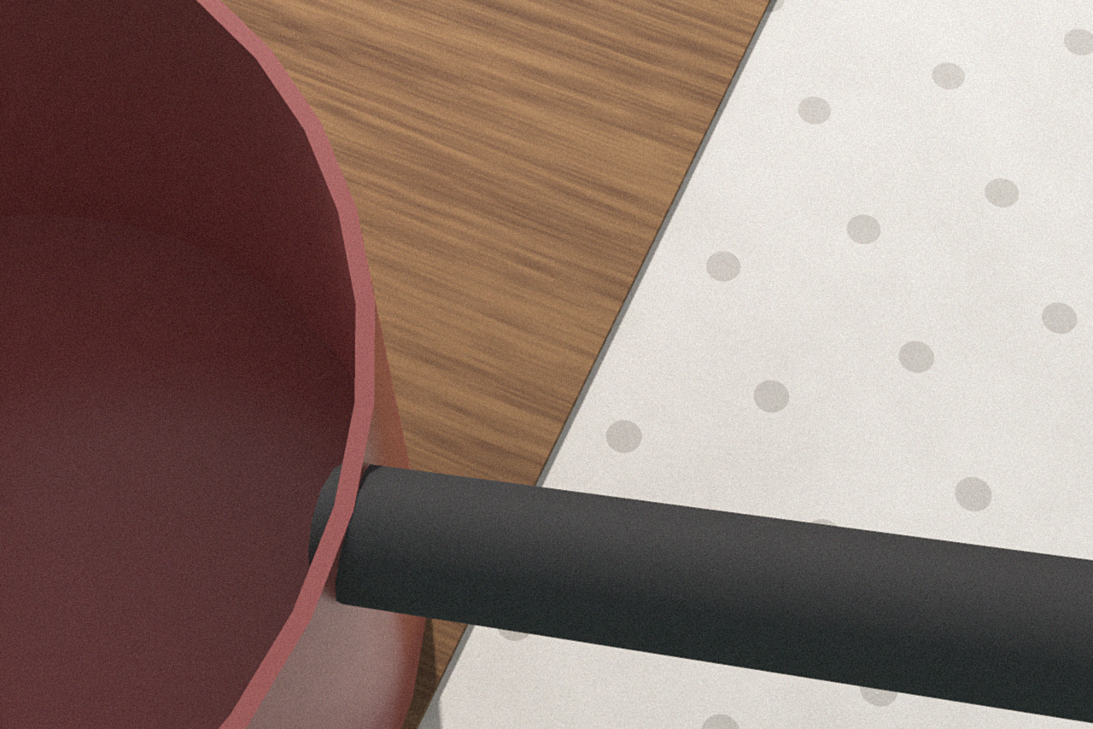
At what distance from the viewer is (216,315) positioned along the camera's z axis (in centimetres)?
39.3

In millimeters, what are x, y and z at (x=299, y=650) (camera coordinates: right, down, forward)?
(-36, 41, 249)

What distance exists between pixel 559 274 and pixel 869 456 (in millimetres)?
82

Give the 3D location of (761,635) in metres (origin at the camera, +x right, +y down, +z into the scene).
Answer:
(0.030, 0.037, 0.237)

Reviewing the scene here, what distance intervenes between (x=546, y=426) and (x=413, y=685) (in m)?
0.07

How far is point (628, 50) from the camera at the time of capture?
1.396 feet

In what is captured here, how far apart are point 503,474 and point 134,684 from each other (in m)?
0.09

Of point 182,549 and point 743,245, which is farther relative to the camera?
point 743,245

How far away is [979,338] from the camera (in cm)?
39.2

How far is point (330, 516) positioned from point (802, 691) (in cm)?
14.3

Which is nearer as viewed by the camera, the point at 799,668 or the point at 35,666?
the point at 799,668

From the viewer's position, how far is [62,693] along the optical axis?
35.7 centimetres

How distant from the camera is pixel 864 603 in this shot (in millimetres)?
232

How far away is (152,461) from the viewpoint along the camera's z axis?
379mm

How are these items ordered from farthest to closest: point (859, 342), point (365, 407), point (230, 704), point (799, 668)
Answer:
point (859, 342) > point (230, 704) > point (365, 407) > point (799, 668)

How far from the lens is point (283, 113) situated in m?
0.29

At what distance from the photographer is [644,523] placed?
24.5 centimetres

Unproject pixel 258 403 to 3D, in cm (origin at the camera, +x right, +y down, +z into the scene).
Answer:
(-6.4, 0.9, 38.4)

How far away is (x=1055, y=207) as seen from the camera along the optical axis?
1.332ft

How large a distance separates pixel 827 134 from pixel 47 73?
0.598ft

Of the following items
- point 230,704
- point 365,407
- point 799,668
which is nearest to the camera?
point 799,668

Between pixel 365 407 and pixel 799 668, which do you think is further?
pixel 365 407

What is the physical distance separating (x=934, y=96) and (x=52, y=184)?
21.1 centimetres
